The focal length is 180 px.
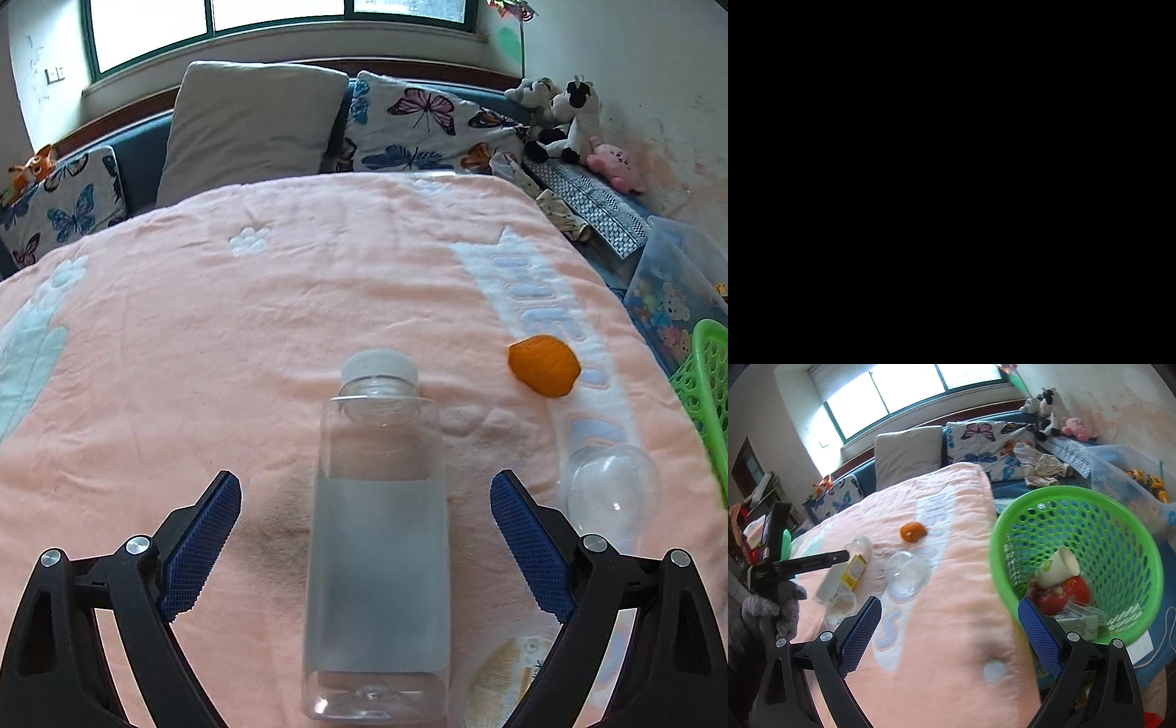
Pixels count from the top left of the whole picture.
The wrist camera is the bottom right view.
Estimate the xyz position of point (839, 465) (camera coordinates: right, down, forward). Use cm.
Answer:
(-124.1, -89.7, 159.5)

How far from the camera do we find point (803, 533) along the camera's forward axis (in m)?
1.37

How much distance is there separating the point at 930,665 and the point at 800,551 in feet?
2.36

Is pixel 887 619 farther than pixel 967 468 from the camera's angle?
No

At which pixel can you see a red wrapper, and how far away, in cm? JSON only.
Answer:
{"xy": [1063, 594], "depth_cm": 29.3}

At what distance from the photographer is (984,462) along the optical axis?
3.242ft

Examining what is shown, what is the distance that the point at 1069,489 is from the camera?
0.25 m

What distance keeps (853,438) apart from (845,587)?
2.19 m

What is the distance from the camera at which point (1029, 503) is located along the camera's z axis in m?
0.26

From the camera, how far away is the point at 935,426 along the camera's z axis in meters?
1.00

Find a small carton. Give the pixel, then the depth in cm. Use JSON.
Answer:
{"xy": [1079, 622], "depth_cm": 21.8}

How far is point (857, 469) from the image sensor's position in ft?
4.12

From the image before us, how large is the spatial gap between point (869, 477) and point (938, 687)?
141.5 centimetres

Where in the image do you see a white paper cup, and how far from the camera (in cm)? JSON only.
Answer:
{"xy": [1059, 569], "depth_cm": 29.8}

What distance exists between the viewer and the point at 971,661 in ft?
0.48

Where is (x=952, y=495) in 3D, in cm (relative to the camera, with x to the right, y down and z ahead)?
(0.0, -11.0, 38.8)

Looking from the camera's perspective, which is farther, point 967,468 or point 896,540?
point 967,468

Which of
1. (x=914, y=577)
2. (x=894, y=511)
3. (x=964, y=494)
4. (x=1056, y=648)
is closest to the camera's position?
(x=1056, y=648)

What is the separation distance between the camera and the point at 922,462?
3.507 ft

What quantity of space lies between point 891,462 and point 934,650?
3.922 feet
